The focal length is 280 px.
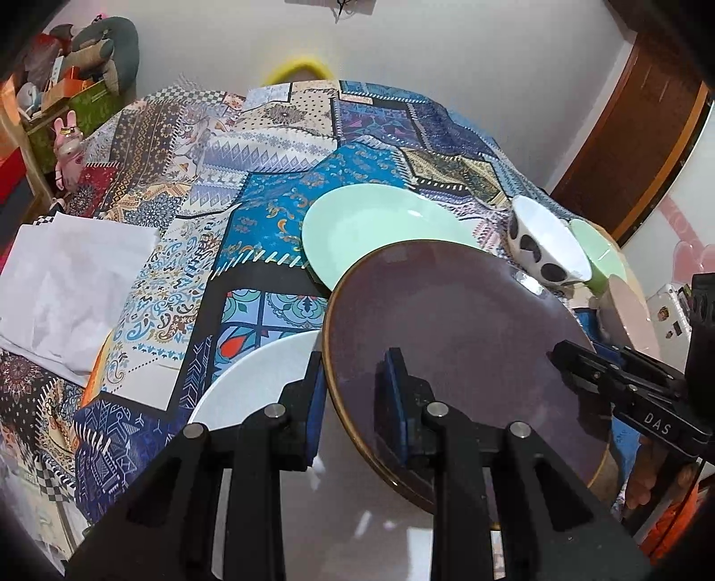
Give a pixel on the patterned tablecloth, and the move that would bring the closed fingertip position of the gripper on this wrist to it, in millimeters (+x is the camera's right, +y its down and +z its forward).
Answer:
[267,178], offset (-142, -208, 260)

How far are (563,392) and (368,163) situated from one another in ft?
1.14

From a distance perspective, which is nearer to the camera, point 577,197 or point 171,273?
point 171,273

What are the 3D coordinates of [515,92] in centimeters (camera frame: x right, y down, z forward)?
(99.6, -124.3, 119.1)

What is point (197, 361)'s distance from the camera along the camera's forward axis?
16.4 centimetres

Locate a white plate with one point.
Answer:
(259, 384)

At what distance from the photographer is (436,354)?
5.85 inches

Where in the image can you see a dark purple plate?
[460,339]

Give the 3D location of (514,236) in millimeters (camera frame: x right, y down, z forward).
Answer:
(180, -61, 276)

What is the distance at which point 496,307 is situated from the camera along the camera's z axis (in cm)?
18.1

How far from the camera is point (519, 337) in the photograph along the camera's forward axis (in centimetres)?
16.6

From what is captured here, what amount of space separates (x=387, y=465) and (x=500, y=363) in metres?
0.10

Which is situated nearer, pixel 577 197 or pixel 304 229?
pixel 304 229

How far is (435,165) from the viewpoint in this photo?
40.0 cm

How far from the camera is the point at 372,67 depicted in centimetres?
105.5

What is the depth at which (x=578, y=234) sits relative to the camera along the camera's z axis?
1.148ft

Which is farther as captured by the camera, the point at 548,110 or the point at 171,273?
the point at 548,110

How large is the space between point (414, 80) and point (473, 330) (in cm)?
151.9

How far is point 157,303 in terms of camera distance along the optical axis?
204mm

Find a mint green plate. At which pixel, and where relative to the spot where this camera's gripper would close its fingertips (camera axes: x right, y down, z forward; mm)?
[380,233], offset (22, -89, 134)

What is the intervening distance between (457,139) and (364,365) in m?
0.60
